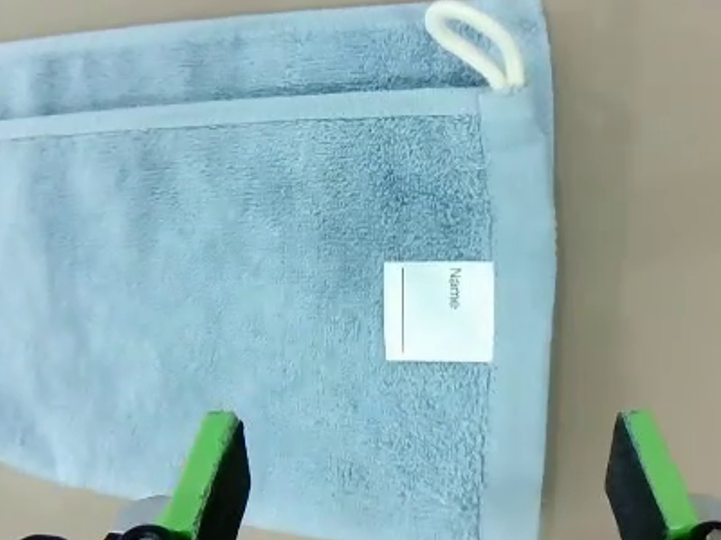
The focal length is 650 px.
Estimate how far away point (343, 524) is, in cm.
22.8
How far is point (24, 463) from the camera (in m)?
0.26
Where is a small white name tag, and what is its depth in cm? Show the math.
Position in the image: (438, 312)
Endpoints: (384, 312), (492, 312)
Size in the image = 492 - 384 = 108 px
Physical size ≈ 3.5 cm
Depth = focal length * physical size / size in the image = 650 * 3.5 / 108 = 21.1 cm
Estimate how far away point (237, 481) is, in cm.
12.3
